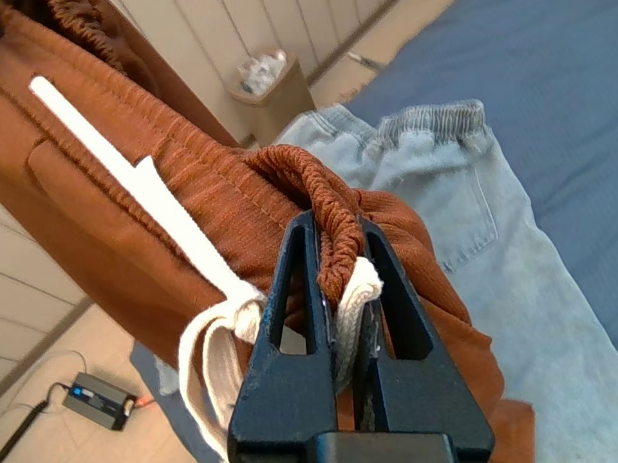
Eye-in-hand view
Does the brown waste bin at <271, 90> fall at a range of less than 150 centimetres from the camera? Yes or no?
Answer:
yes
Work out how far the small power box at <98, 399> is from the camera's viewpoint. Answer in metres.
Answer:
1.303 metres
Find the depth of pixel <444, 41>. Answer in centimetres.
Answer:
61.9 centimetres
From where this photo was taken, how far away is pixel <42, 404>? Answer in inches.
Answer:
56.5 inches
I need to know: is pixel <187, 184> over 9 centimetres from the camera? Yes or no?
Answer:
yes
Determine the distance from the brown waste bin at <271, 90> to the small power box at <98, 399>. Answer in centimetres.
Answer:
110.2 centimetres
